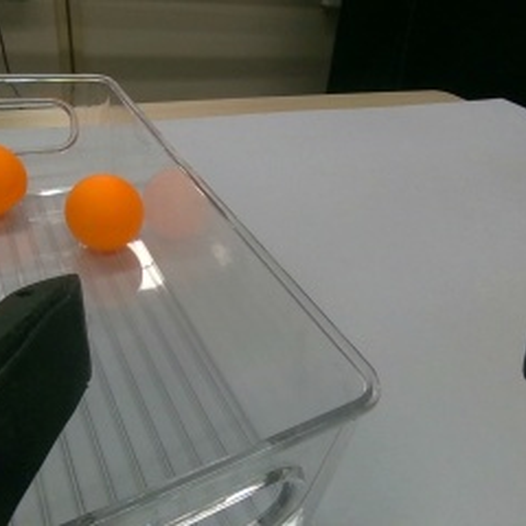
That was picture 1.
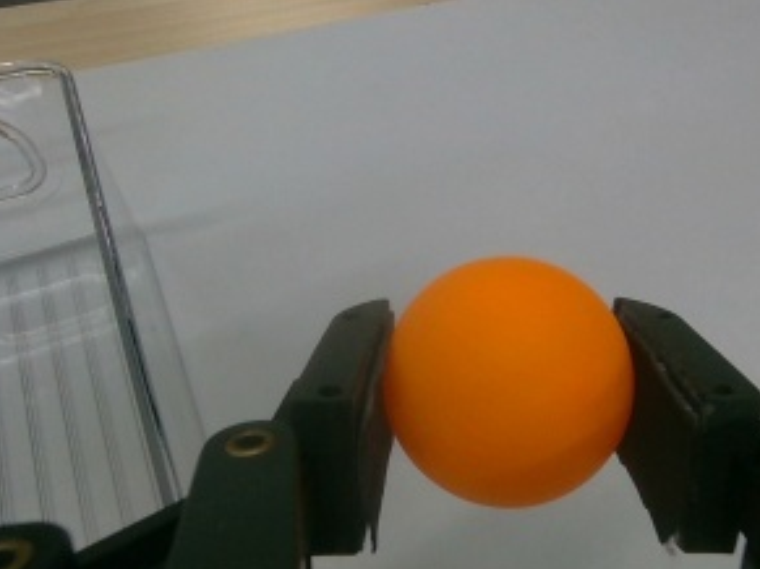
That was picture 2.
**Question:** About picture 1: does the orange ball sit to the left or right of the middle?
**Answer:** left

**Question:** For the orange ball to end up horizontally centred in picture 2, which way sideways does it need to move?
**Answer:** left

